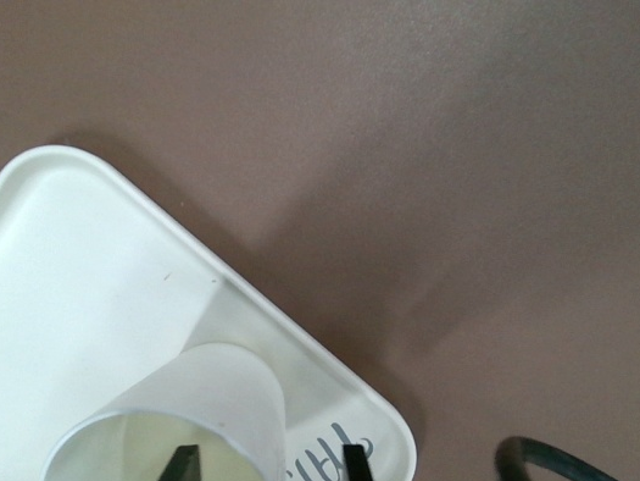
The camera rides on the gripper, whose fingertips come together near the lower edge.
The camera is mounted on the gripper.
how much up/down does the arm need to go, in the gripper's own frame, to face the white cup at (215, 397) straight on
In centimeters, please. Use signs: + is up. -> 2.6
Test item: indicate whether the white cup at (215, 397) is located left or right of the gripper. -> left
